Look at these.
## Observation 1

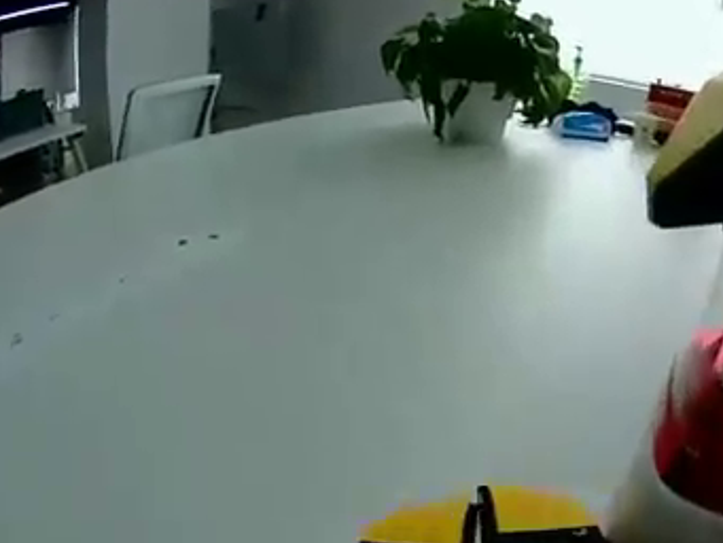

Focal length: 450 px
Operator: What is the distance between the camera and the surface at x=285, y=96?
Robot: 3070 mm.
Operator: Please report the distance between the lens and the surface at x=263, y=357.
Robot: 273 mm.
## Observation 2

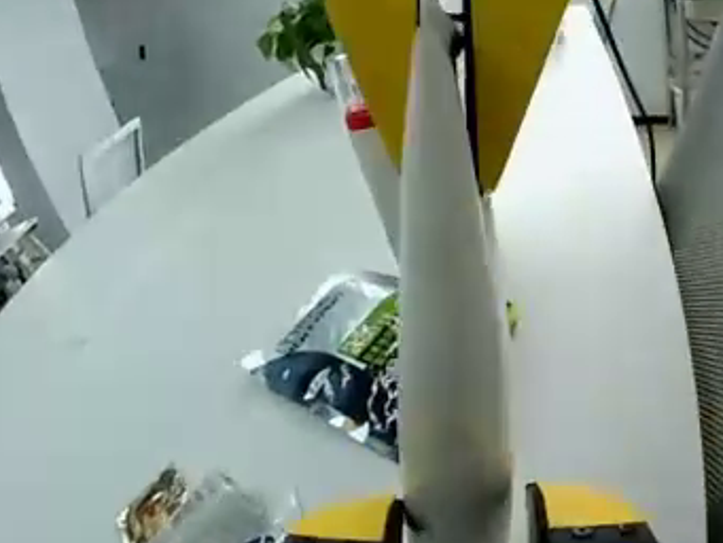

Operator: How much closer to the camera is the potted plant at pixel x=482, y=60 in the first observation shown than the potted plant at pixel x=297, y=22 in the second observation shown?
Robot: 202 mm.
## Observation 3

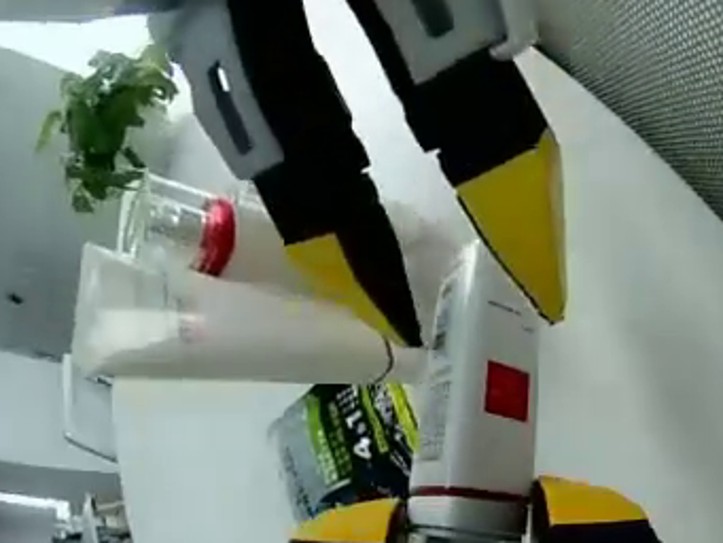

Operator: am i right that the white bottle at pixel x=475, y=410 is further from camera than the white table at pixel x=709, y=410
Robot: No.
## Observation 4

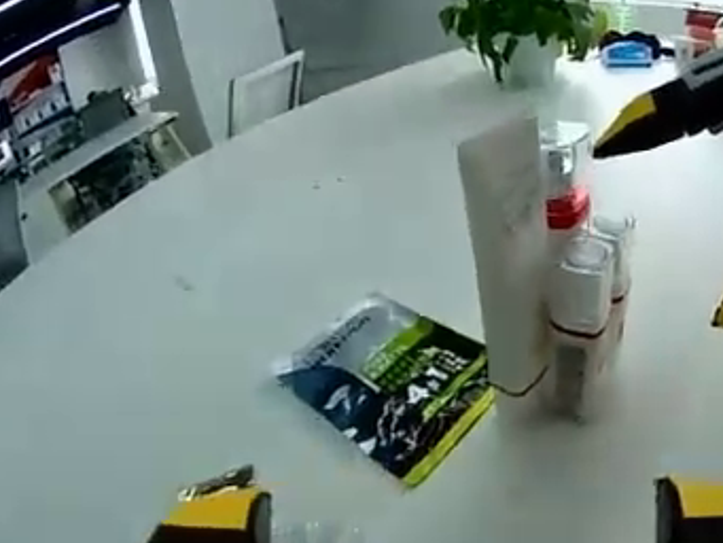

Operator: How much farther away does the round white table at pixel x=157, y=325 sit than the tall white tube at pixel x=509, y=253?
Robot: 282 mm.
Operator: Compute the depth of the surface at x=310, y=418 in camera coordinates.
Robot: 314 mm.
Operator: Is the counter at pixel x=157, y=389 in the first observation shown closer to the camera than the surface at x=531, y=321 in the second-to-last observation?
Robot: No.
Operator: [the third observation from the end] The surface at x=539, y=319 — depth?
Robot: 249 mm.
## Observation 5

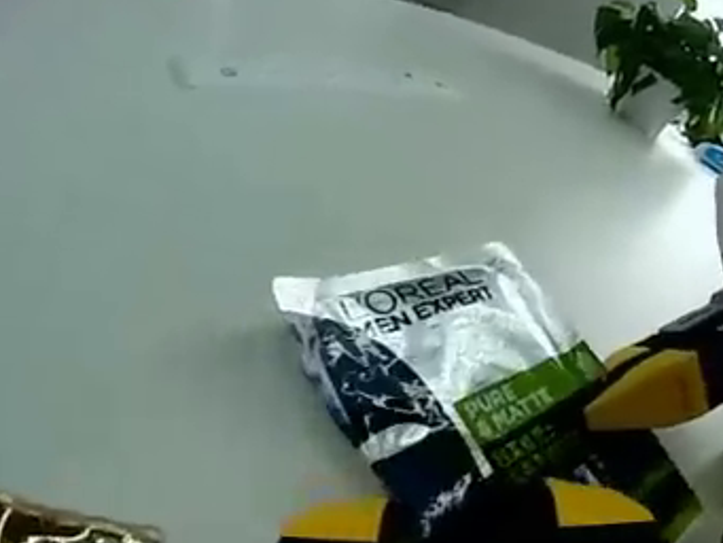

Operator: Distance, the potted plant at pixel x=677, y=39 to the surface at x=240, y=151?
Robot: 834 mm.
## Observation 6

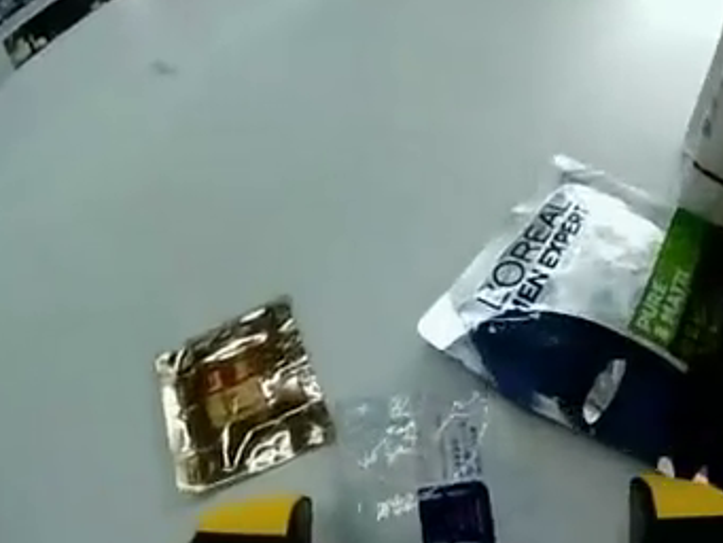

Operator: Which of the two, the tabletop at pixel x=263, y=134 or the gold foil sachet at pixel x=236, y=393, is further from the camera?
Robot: The tabletop.
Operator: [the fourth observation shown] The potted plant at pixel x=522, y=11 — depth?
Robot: 807 mm.
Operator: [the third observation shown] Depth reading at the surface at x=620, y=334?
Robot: 172 mm.
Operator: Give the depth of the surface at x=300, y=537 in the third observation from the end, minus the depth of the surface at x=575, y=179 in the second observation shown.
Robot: -123 mm.
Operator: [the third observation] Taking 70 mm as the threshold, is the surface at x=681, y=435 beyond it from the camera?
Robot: Yes.
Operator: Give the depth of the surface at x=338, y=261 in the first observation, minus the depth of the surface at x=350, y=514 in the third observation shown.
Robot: 292 mm.
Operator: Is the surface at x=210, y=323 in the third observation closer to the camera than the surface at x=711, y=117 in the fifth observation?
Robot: Yes.
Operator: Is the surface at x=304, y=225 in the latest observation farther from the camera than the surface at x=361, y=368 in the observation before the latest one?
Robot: Yes.
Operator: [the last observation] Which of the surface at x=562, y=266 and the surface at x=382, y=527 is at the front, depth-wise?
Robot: The surface at x=382, y=527.
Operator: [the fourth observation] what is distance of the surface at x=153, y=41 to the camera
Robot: 2488 mm.
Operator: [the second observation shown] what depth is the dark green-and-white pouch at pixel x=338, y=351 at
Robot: 285 mm.
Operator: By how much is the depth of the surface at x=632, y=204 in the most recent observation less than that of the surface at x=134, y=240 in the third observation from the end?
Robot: 544 mm.
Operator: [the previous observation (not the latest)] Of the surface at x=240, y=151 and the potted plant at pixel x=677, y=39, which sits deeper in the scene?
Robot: The potted plant at pixel x=677, y=39.
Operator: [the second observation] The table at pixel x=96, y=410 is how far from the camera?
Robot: 341 mm.
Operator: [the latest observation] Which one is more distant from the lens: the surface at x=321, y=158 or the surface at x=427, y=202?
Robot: The surface at x=321, y=158.
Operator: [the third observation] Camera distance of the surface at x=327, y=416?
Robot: 309 mm.
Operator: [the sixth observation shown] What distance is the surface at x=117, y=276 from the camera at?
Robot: 206 mm.
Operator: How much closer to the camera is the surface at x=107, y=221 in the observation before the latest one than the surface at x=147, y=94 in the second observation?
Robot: 2817 mm.
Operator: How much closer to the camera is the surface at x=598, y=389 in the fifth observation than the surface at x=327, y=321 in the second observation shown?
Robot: 160 mm.
